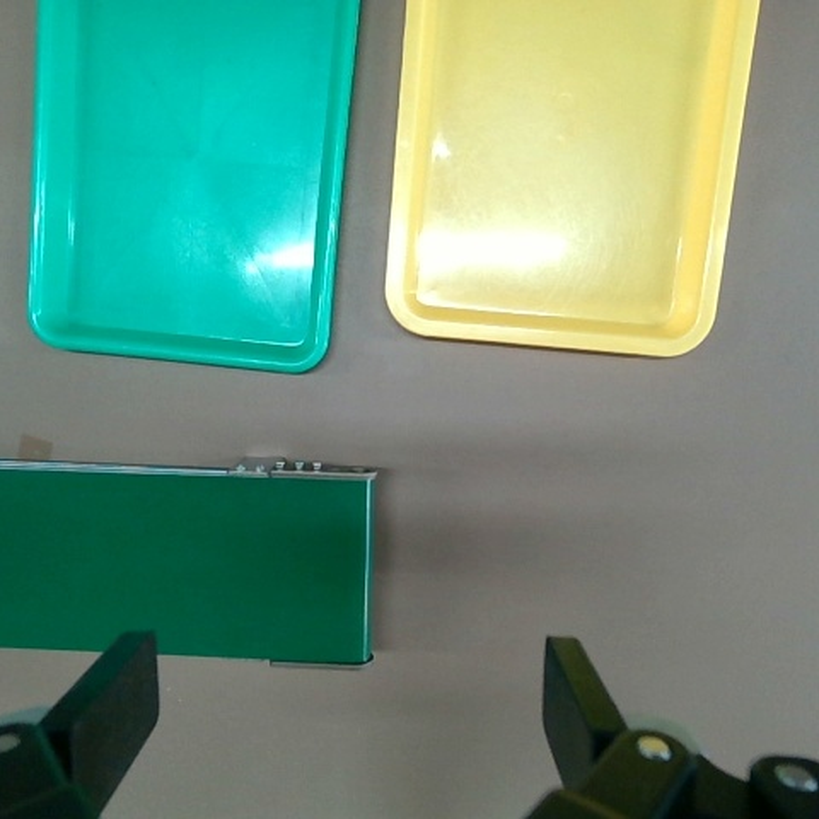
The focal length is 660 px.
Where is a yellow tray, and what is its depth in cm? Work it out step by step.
Pixel: (569, 137)
Endpoints: (395, 153), (732, 180)
Size in pixels = sqrt((732 - 395)^2 + (180 - 153)^2) = 338 px
True size ≈ 26.7 cm
Depth = focal length * true size / size in pixels = 660 * 26.7 / 338 = 52.1 cm
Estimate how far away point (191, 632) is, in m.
0.524
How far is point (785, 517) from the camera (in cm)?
56.8
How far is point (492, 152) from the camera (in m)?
0.539
